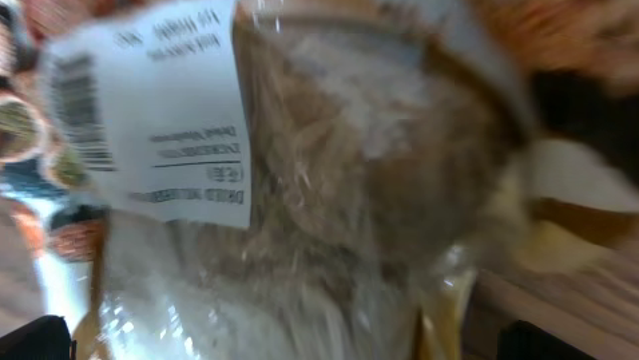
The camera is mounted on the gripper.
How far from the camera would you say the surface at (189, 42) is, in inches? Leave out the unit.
2.7
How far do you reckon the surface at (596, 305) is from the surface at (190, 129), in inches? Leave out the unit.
4.7
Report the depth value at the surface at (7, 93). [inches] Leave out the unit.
3.6
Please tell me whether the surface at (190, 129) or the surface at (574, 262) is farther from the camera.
surface at (574, 262)
